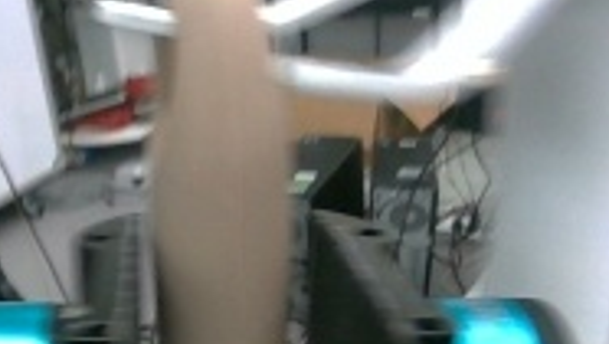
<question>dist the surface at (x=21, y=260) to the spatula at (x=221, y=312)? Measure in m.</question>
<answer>2.299 metres</answer>
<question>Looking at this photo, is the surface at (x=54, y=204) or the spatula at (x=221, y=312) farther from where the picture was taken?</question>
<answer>the surface at (x=54, y=204)</answer>
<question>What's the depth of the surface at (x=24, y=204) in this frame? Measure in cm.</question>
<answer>251.7 centimetres</answer>
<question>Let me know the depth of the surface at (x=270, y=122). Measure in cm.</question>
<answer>9.2 centimetres</answer>
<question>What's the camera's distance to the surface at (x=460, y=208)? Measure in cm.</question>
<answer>218.0 centimetres</answer>
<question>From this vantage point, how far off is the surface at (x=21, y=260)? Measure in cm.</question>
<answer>218.9 centimetres</answer>
